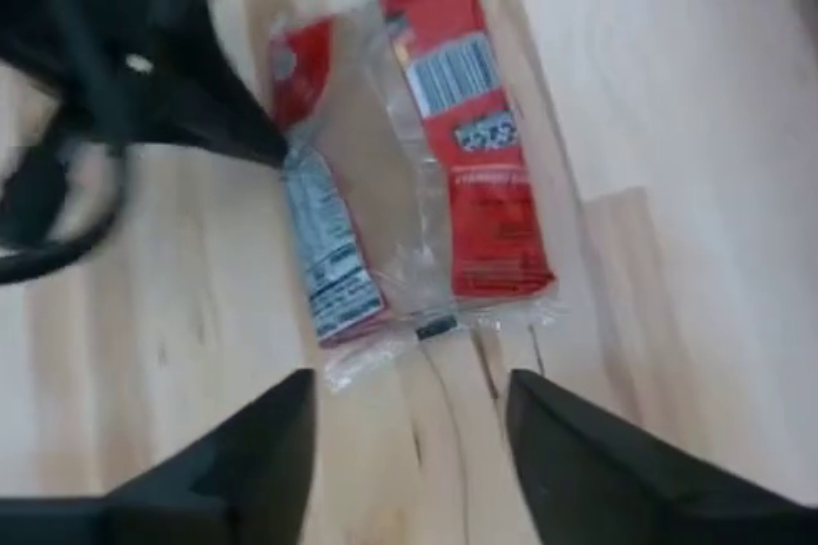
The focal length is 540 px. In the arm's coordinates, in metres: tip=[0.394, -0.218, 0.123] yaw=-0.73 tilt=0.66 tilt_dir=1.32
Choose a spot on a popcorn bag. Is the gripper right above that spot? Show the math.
Popcorn bag: at (411, 193)
Going straight down, the gripper lands at: (485, 405)
Offset right in the image: about -0.028 m
Offset up in the image: about 0.096 m
Image right, in the arm's axes = (cos(yaw), sin(yaw)) = (cos(-0.73), sin(-0.73)) = (0.745, -0.667)
Image up, in the arm's axes = (-sin(yaw), cos(yaw)) = (0.667, 0.745)
Move = offset right * image right + offset up * image up = -0.028 * (0.745, -0.667) + 0.096 * (0.667, 0.745) = (0.043, 0.090) m
Goal = tip + move = (0.394, -0.218) + (0.043, 0.090) = (0.437, -0.128) m
Length of the move = sqrt(0.043^2 + 0.090^2) = 0.100 m
Lined up (within 0.02 m)? 0.100 >= 0.02, so no
